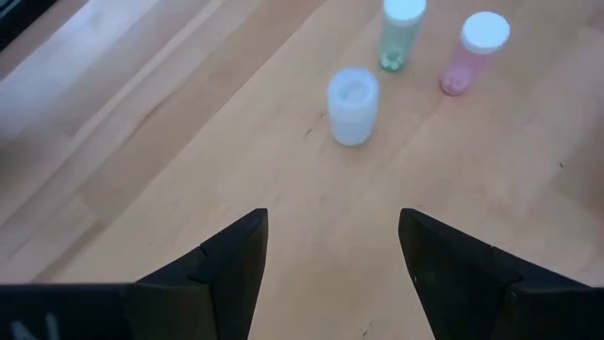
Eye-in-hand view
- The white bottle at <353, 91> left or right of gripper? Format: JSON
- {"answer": "right"}
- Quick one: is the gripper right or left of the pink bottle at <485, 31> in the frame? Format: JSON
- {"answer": "left"}
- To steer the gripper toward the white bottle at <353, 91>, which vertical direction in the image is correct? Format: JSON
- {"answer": "up"}
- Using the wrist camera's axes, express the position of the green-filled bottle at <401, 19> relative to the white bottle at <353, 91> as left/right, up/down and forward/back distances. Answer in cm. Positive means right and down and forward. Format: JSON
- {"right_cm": 3.3, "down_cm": -4.9, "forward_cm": 0.7}
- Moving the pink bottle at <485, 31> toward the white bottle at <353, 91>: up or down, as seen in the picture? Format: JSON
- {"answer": "down"}
